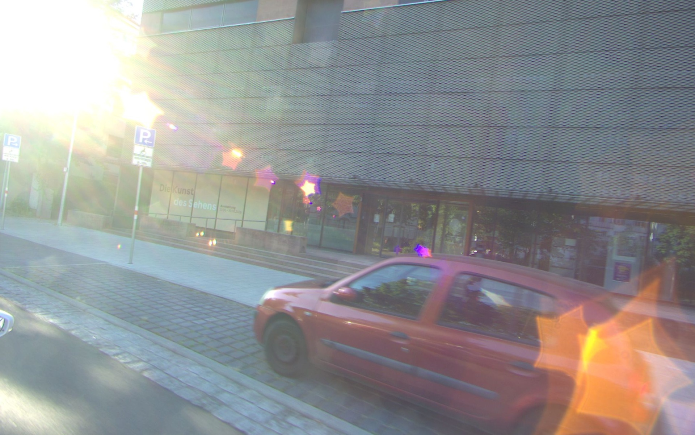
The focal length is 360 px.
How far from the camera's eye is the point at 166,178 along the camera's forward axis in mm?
18681

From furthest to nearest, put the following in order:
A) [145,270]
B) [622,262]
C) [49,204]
1. [49,204]
2. [622,262]
3. [145,270]

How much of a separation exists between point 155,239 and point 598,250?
2079cm

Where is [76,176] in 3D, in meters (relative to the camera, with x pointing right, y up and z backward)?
(-18.34, 3.29, -24.02)

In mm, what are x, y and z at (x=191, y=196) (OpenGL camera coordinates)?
(-7937, 1483, -17951)

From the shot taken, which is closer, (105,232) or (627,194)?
(627,194)

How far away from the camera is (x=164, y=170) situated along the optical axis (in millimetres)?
17738

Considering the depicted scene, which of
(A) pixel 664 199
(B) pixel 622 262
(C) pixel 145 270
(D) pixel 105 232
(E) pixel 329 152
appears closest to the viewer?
(C) pixel 145 270

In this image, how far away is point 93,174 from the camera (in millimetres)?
24918

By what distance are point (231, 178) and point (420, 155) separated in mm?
9198

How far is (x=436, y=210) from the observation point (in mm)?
13237

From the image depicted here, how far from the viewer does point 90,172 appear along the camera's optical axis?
24.8 metres

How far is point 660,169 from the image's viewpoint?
10194 mm

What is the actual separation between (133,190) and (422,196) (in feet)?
50.7

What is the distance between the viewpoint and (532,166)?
11.4 metres

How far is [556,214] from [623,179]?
11180 mm

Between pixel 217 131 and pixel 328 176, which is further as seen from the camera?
pixel 217 131

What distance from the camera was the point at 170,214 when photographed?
1840 centimetres

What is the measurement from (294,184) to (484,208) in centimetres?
1287

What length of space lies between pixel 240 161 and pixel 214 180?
2.50m

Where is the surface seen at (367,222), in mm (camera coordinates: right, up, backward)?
(744, 182, -14371)

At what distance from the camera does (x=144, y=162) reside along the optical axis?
8593mm
